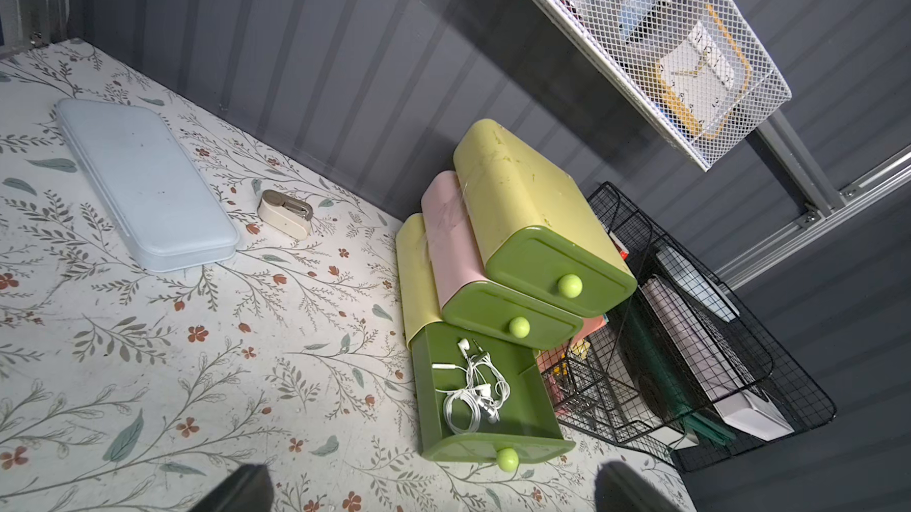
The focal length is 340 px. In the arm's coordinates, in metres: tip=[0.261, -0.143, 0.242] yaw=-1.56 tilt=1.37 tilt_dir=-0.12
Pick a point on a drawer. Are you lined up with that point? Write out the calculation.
Drawer: pixel (548, 253)
Going straight down, the gripper lands: below the picture
Offset right in the picture ≈ 0.151 m
Offset up in the picture ≈ 0.231 m
Picture right, in the arm's axes = (cos(yaw), sin(yaw)) = (cos(-1.56), sin(-1.56)) = (0.011, -1.000)
Picture up, in the arm's axes = (-sin(yaw), cos(yaw)) = (1.000, 0.011)
Move = offset right * picture right + offset up * picture up = 0.151 * (0.011, -1.000) + 0.231 * (1.000, 0.011) = (0.233, -0.148) m
Goal = tip + move = (0.261, -0.143) + (0.233, -0.148) = (0.494, -0.291) m
Distance to move = sqrt(0.233^2 + (-0.148)^2) = 0.276 m
Lined up (within 0.02 m)? 0.276 >= 0.02, so no
